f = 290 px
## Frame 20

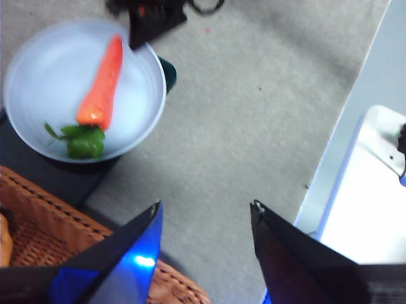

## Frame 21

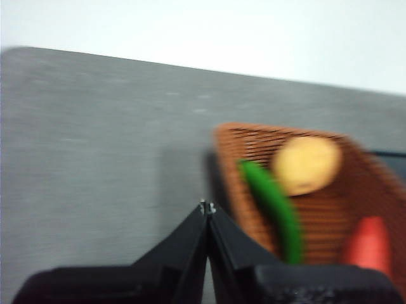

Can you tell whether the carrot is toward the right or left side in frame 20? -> left
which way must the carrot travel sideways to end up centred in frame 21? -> left
